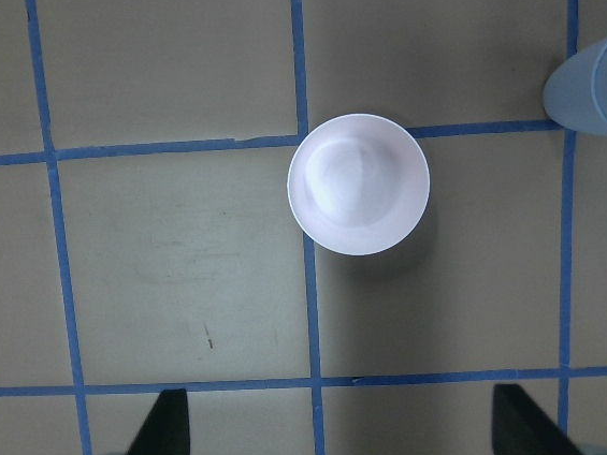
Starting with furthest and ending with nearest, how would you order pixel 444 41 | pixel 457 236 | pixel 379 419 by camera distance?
pixel 379 419 > pixel 457 236 > pixel 444 41

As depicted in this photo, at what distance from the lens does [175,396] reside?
0.459 ft

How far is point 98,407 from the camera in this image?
0.504 metres

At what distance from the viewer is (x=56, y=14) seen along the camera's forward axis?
44.2 cm

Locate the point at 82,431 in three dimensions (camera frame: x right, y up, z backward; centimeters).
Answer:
(-22.6, -20.9, -50.9)

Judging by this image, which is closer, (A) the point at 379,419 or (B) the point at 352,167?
(B) the point at 352,167

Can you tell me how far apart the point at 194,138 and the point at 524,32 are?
12.11 inches

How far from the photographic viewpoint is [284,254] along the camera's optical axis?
473 mm

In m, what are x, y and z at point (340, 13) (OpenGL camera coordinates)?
(0.032, 0.189, -0.436)

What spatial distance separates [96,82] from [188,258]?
0.599 feet

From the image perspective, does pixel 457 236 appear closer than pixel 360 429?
Yes

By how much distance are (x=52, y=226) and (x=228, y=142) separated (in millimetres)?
189

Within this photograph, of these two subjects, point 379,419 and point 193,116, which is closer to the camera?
point 193,116

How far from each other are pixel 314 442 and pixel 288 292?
158 millimetres

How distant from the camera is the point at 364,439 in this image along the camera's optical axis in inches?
19.76

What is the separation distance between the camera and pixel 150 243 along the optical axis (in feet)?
1.556

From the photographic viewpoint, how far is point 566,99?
383 millimetres

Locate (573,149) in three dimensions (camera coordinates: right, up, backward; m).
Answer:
(0.243, 0.070, -0.450)

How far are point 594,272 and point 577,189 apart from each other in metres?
0.080

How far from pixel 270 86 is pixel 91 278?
25.1 centimetres

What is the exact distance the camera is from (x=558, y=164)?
1.484 ft

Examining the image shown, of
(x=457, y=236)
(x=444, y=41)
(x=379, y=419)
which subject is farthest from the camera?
(x=379, y=419)

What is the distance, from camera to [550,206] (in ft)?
1.505
